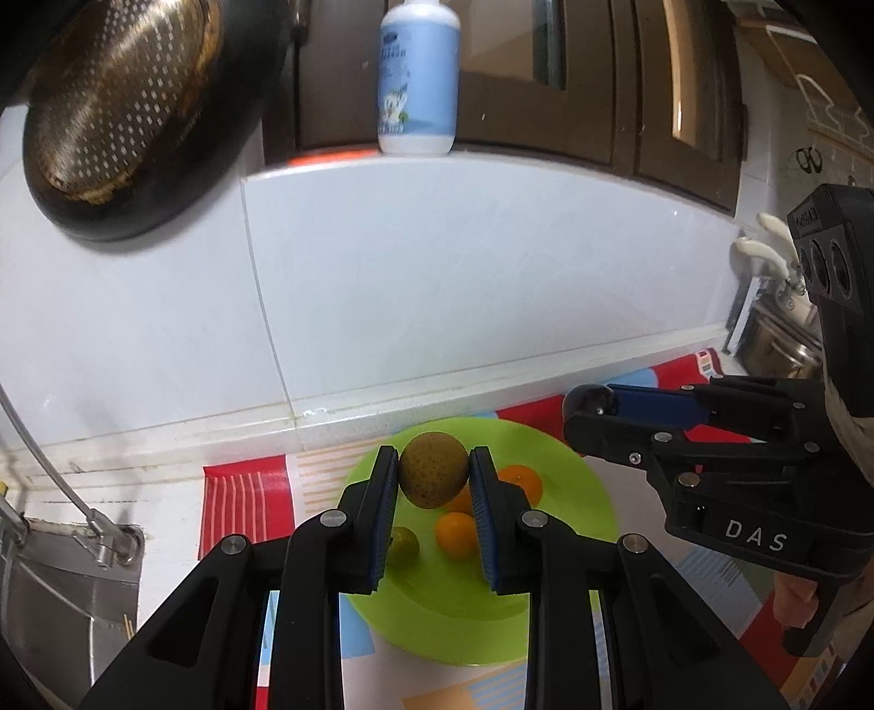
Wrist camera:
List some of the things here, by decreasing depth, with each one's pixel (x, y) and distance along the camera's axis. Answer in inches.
1. orange fruit: [525, 477]; 9.5 in
2. orange fruit: [462, 503]; 9.1 in
3. orange fruit: [455, 532]; 8.3 in
4. green fruit: [403, 549]; 8.1 in
5. green plate: [437, 607]; 7.2 in

